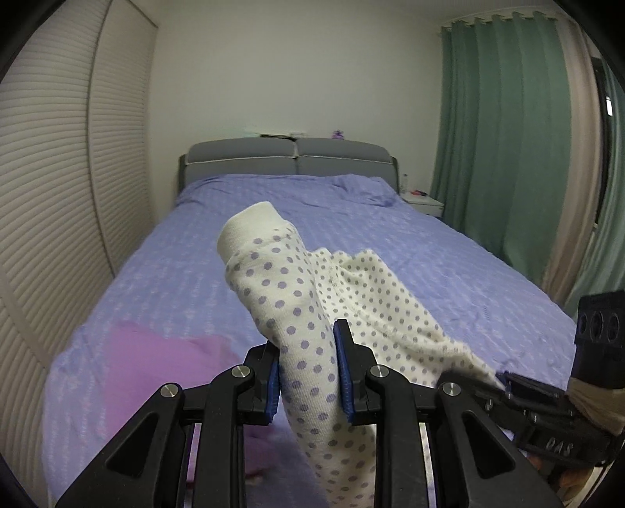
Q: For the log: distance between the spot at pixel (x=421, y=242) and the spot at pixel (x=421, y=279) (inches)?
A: 12.4 inches
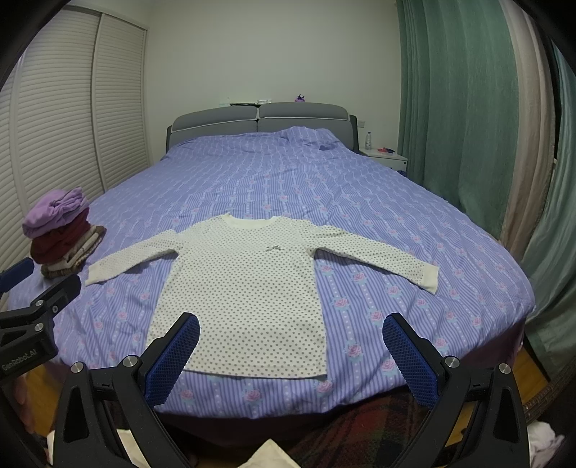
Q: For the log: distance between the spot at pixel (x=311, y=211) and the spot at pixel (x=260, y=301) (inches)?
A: 12.1 inches
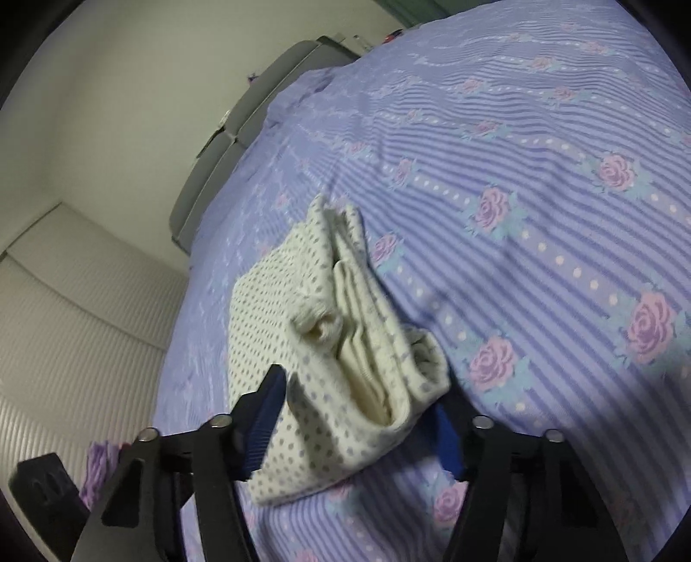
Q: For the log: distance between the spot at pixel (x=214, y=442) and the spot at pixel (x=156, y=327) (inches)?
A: 81.7 inches
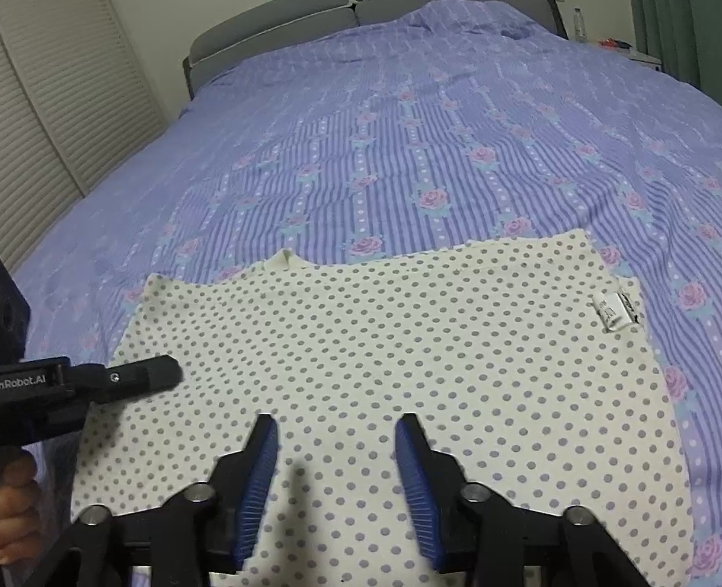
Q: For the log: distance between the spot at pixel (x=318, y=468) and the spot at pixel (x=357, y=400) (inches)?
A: 1.4 inches
